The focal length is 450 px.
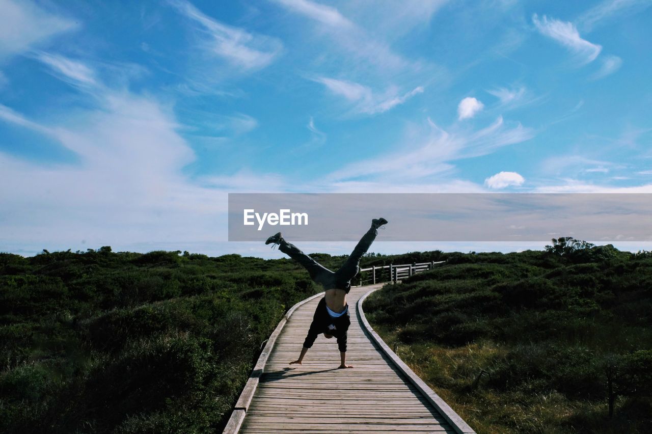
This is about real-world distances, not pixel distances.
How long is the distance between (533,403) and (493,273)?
17302 millimetres

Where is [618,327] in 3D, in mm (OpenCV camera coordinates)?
(7550, 2858, 11711)

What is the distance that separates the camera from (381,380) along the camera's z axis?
732cm

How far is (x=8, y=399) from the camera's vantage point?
891cm

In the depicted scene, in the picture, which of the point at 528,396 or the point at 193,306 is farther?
the point at 193,306

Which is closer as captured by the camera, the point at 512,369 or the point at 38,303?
the point at 512,369

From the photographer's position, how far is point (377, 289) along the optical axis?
24.2 meters

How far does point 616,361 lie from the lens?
841 cm

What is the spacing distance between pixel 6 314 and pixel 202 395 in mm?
17647

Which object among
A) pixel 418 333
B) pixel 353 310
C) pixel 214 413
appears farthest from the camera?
pixel 353 310

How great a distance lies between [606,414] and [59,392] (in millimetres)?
9037

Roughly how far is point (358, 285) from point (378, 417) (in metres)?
22.6

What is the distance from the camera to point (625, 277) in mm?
15812

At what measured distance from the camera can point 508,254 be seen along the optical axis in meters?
39.6

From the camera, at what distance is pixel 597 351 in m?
10.0

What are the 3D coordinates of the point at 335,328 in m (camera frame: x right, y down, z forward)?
(0.16, 1.86, 7.58)

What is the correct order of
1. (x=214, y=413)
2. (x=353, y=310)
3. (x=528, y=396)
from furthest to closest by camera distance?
(x=353, y=310), (x=528, y=396), (x=214, y=413)

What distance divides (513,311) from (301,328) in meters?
7.10

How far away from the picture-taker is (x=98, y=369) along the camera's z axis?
8.59 meters

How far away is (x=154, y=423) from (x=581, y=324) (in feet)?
36.2

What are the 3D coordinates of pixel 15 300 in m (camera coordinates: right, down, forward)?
(-14.32, 3.84, 20.94)

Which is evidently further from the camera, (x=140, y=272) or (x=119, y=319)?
(x=140, y=272)

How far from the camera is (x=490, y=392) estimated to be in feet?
27.4
